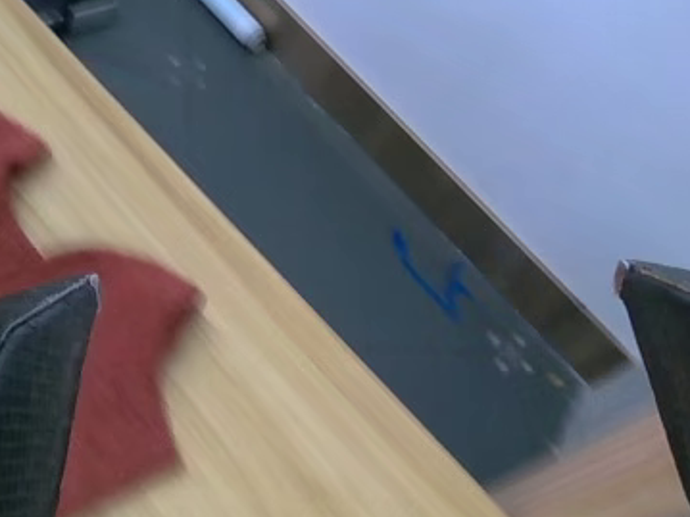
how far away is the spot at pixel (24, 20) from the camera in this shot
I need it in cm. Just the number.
35.1
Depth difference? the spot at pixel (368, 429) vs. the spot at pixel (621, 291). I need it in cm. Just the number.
18.0
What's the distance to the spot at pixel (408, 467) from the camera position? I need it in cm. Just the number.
28.8
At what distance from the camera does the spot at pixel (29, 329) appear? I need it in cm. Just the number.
7.7
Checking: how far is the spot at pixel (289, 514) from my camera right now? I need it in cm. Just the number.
25.7
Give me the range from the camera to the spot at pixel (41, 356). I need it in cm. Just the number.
8.0
